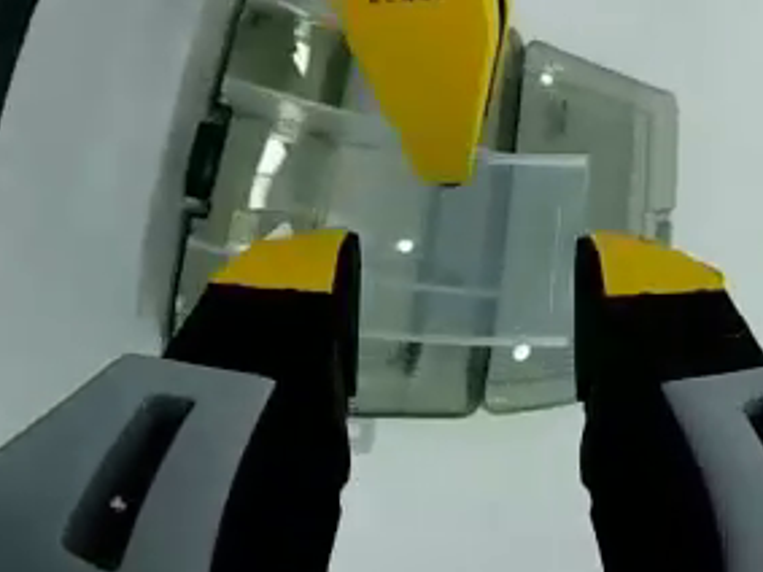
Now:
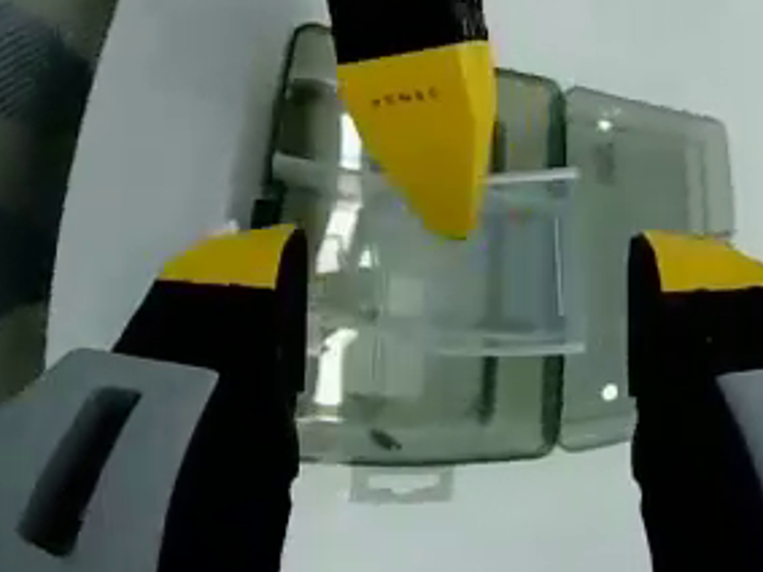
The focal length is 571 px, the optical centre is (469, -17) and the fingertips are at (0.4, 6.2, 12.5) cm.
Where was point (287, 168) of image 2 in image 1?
[235, 92]
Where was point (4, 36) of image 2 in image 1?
out of view
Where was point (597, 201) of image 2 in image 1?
[543, 160]
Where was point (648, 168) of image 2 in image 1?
[596, 133]
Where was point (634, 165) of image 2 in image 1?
[583, 128]
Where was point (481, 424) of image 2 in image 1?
[405, 377]
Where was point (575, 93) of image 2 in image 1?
[534, 46]
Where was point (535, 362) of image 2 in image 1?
[465, 319]
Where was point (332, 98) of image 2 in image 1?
[288, 23]
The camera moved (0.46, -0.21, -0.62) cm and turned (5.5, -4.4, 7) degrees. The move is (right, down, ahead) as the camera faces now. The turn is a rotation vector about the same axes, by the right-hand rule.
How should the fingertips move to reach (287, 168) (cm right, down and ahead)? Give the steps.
Same point in image 1: (235, 92)
Lens distortion: too large to triangulate
Depth ≈ 17.6 cm
Right of the camera ≈ -6.1 cm
Down from the camera ≈ 6.1 cm
Offset = (right, down, depth) - fingertips = (-6.1, 6.1, 17.6) - (0.4, 6.2, 12.5) = (-6.5, -0.1, 5.1) cm
Would the fingertips close on that exact spot? no
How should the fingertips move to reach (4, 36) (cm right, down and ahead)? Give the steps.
Same point in image 1: out of view, so can't triangulate
Depth ≈ 18.3 cm
Right of the camera ≈ -19.8 cm
Down from the camera ≈ 2.2 cm
Offset = (right, down, depth) - fingertips = (-19.8, 2.2, 18.3) - (0.4, 6.2, 12.5) = (-20.2, -4.0, 5.8) cm
Would the fingertips close on that exact spot? no
